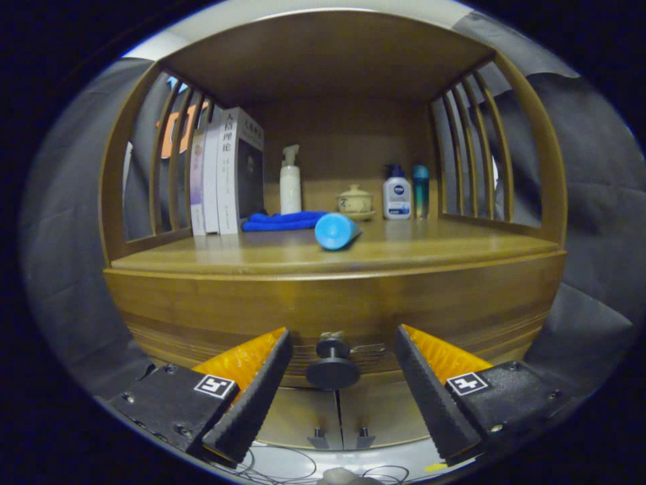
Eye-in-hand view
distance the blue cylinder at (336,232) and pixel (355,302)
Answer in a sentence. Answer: Measured in 3D, the distance from the blue cylinder at (336,232) to pixel (355,302) is 6.9cm.
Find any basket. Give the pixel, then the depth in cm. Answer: I can't find the basket in this picture.
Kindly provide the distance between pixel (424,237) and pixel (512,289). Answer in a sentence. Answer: The vector from pixel (424,237) to pixel (512,289) has a length of 12.1cm.
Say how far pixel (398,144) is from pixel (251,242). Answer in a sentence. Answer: The segment joining pixel (398,144) and pixel (251,242) has a length of 41.7cm.
